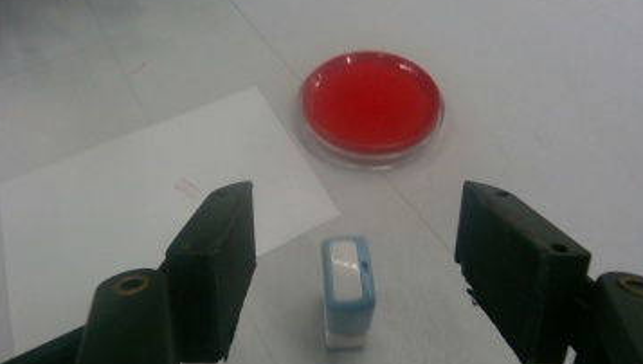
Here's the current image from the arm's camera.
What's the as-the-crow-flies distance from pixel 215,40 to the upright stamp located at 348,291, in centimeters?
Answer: 21.9 cm
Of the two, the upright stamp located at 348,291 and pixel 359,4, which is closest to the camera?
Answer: the upright stamp located at 348,291
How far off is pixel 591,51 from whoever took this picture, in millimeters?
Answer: 255 mm
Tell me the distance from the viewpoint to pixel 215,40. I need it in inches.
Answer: 10.6 in
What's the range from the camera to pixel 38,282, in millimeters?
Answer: 174 mm
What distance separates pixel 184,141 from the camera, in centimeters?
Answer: 21.9 cm
